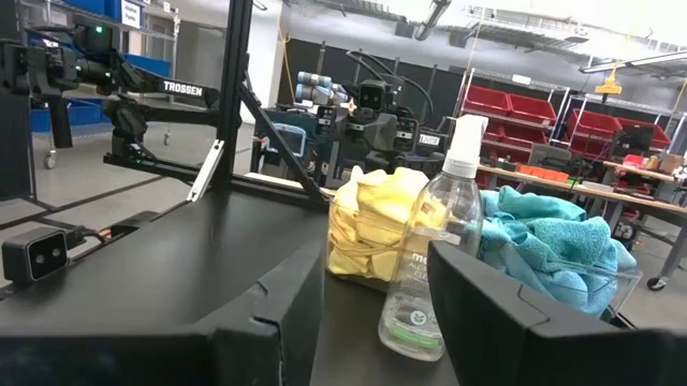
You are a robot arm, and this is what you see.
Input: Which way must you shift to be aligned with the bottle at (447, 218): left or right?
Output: right
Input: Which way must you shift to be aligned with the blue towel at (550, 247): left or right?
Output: right
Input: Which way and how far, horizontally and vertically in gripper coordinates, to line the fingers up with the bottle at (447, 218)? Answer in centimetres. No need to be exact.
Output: right: 9 cm; down: 8 cm
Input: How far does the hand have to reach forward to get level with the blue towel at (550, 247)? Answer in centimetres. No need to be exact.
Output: 30 cm
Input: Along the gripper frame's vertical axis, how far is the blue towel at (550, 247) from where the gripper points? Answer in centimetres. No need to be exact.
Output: down: 16 cm
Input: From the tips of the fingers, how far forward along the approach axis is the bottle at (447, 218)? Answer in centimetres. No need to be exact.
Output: 21 cm
